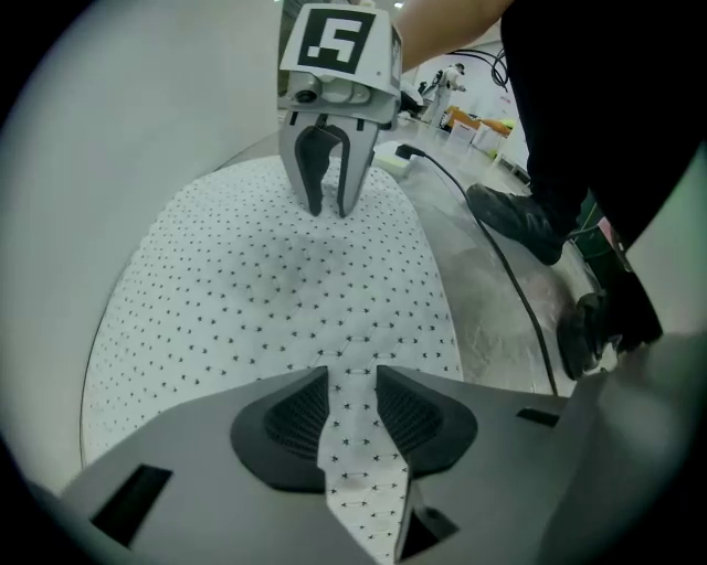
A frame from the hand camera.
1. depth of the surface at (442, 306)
0.149 m
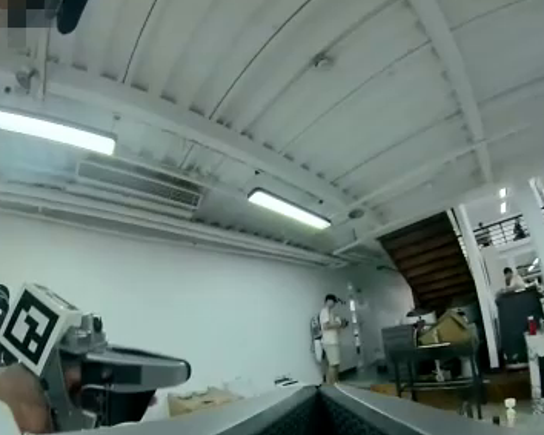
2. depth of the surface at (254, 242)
3.464 m
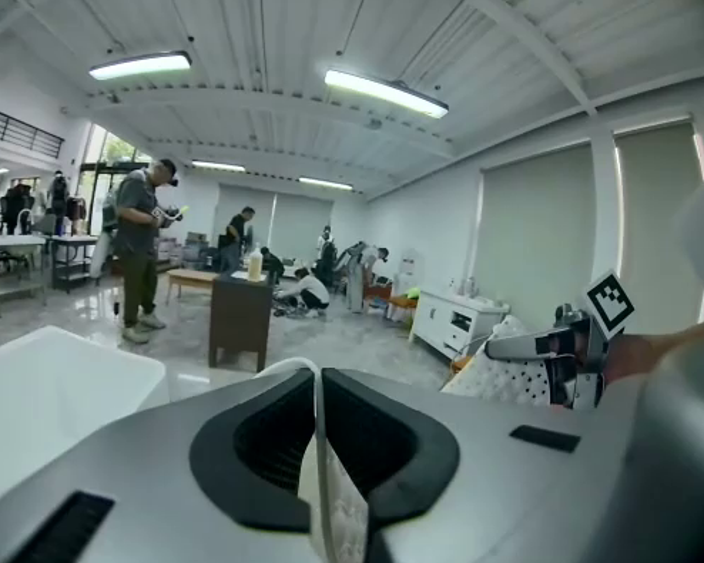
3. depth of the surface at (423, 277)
3.756 m
